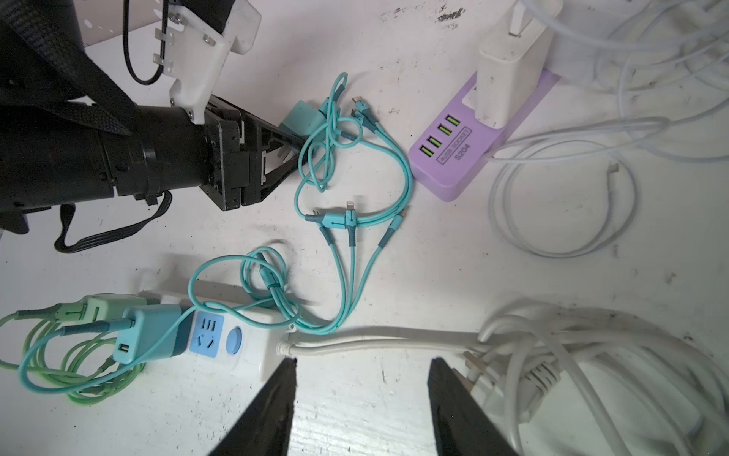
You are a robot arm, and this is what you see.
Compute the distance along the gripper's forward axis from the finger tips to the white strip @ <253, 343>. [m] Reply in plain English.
0.090 meters more.
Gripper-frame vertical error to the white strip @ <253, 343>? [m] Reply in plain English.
The up/down offset of the white strip @ <253, 343> from the tool axis, in gripper coordinates, is 0.094 meters down.
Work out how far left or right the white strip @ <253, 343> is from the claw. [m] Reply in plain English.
For the white strip @ <253, 343>: 0.091 meters to the left.
